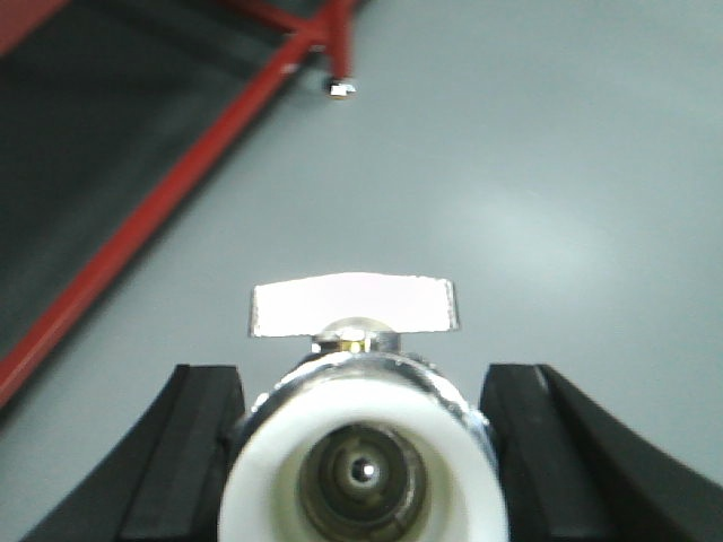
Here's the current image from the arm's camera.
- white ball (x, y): Not in view.
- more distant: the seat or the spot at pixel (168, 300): Not in frame.
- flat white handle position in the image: (353, 304)
